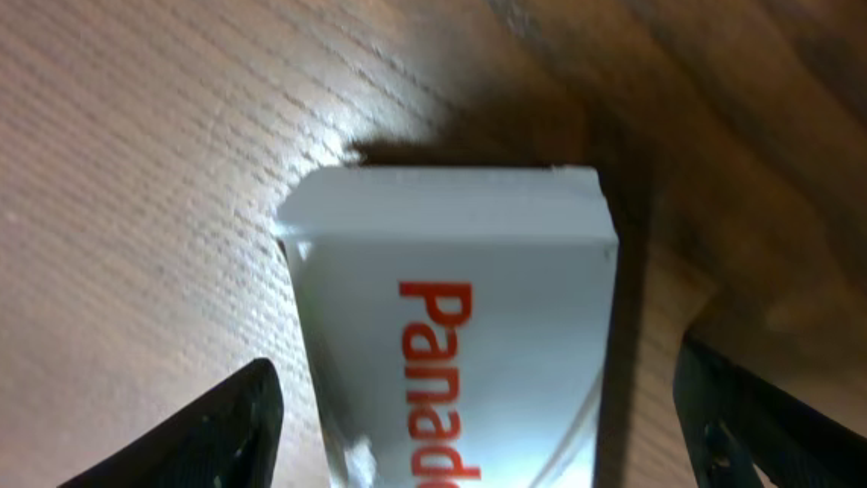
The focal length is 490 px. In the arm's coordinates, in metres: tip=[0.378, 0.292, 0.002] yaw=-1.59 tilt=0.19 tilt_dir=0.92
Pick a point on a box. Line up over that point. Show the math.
Box: pixel (454, 260)
Going straight down, the gripper lands at: (463, 393)
Error right in the image ≈ 0.001 m
Error up in the image ≈ 0.034 m
Image right, in the arm's axes = (cos(yaw), sin(yaw)) = (cos(-1.59), sin(-1.59)) = (-0.019, -1.000)
Image up, in the arm's axes = (-sin(yaw), cos(yaw)) = (1.000, -0.019)
Move = error right · image right + error up · image up = 0.001 · (-0.019, -1.000) + 0.034 · (1.000, -0.019) = (0.034, -0.002) m
New position = tip + move = (0.378, 0.292) + (0.034, -0.002) = (0.412, 0.290) m
Length of the move = √(0.034² + (-0.002)²) = 0.034 m
Lined up already (within 0.02 m)? 0.034 ≥ 0.02, so no
